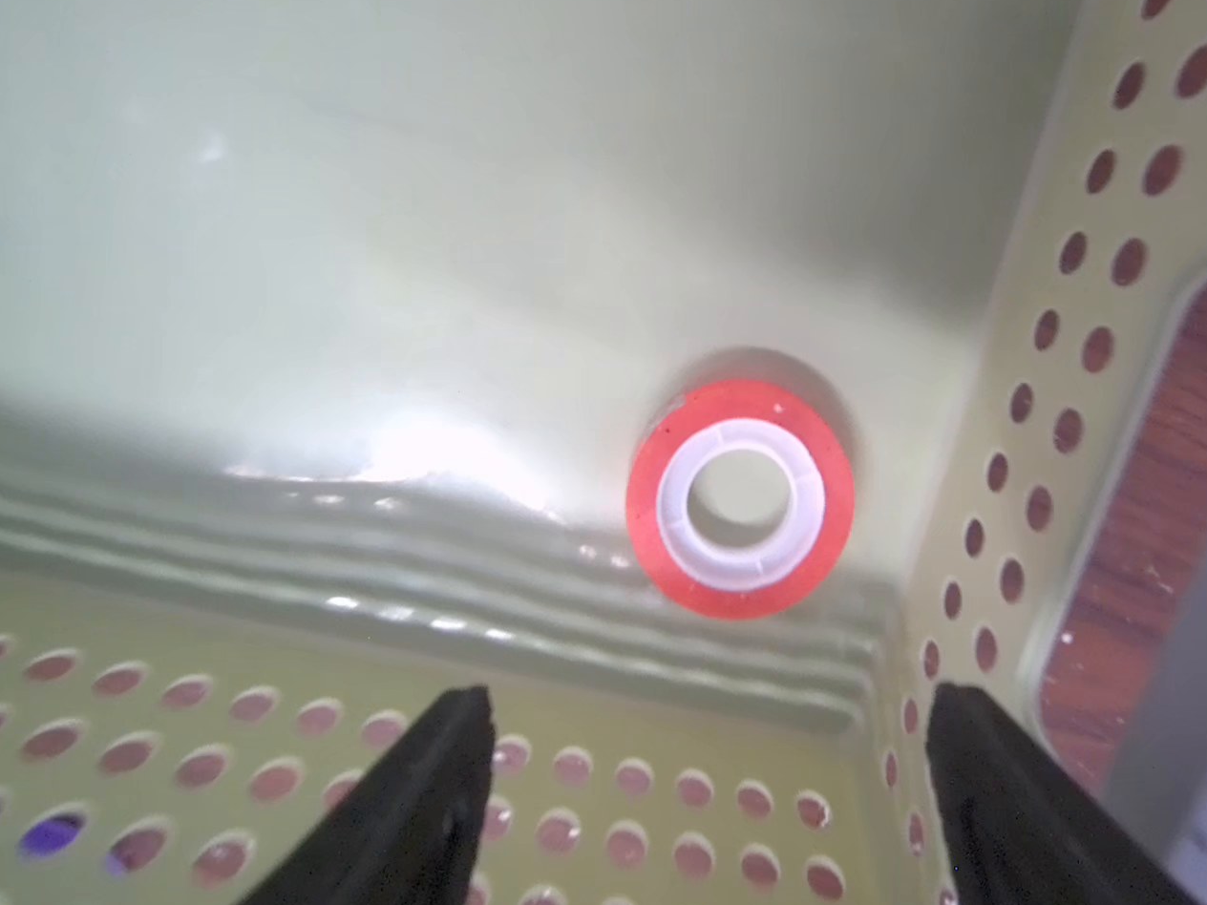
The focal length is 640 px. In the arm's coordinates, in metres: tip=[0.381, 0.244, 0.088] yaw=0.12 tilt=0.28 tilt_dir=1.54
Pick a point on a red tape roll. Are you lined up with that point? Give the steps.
Red tape roll: pixel (735, 576)
Spot straight below the gripper: (670, 537)
Gap right in the image ≈ 0.017 m
Gap up in the image ≈ -0.010 m
Image right, in the arm's axes = (cos(yaw), sin(yaw)) = (cos(0.12), sin(0.12)) = (0.993, 0.120)
Image up, in the arm's axes = (-sin(yaw), cos(yaw)) = (-0.120, 0.993)
Move = gap right * image right + gap up * image up = 0.017 * (0.993, 0.120) + (-0.010) * (-0.120, 0.993) = (0.018, -0.008) m
Goal = tip + move = (0.381, 0.244) + (0.018, -0.008) = (0.399, 0.236) m
Length of the move = sqrt(0.018^2 + (-0.008)^2) = 0.01970 m
Lined up (within 0.02 m)? 0.01970 < 0.02, so yes
